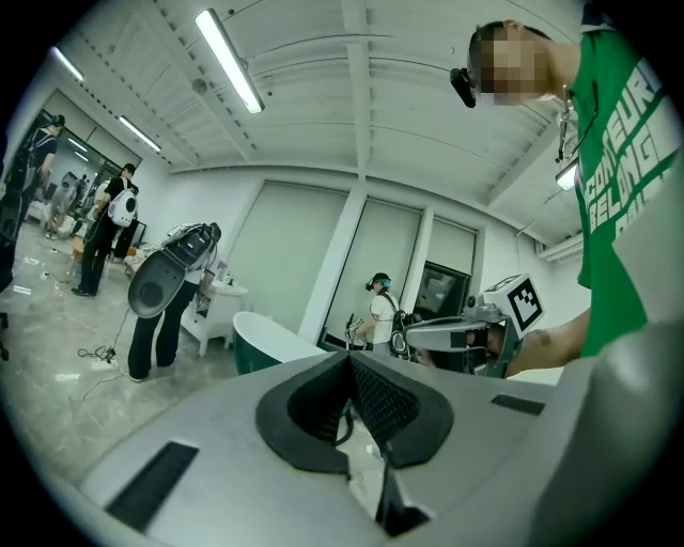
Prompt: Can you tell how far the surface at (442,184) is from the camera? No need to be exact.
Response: about 6 ft

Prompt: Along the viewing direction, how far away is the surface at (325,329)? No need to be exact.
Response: about 6 ft

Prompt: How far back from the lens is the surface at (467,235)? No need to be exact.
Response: about 6 ft

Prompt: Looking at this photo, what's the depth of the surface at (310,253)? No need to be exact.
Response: about 7 ft

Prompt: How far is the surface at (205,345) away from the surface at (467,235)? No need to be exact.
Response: about 12 ft

